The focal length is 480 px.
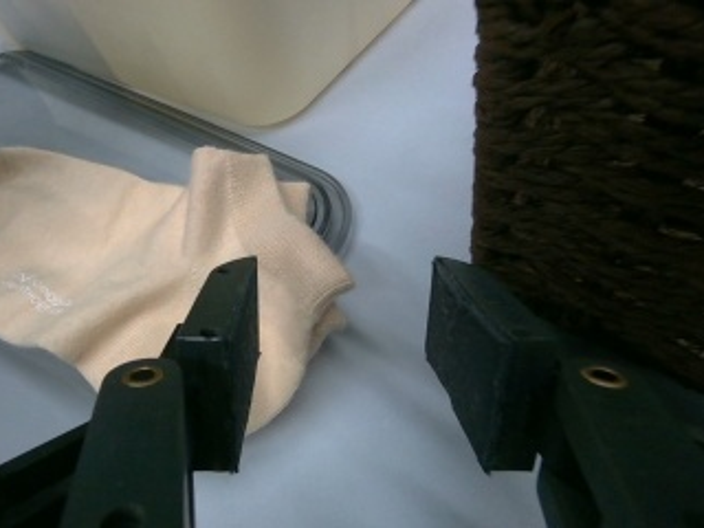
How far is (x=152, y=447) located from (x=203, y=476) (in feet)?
0.260

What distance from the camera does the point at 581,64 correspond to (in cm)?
7.9

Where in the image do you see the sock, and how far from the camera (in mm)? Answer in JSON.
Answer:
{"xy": [93, 265], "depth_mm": 160}

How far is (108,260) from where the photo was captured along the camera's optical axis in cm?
16.0

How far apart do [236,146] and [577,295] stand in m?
0.141

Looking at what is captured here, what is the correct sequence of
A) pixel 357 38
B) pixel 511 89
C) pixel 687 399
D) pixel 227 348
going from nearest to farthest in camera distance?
1. pixel 227 348
2. pixel 511 89
3. pixel 687 399
4. pixel 357 38

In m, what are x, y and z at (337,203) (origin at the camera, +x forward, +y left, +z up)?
(0.172, 0.006, 0.022)

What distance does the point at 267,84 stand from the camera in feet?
0.615

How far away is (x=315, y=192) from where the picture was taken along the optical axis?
0.176 metres

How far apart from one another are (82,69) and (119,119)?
0.058 metres

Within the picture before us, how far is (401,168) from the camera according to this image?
0.181 meters

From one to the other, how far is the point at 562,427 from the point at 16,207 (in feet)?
0.652

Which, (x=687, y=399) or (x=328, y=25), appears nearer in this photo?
(x=687, y=399)

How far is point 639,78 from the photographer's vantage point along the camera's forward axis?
7.6 cm

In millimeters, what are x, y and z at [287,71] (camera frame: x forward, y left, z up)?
(189, 26, 77)

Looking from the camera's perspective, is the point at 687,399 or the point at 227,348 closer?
the point at 227,348

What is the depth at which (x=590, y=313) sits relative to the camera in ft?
0.406

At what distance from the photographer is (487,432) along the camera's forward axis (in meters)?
0.076
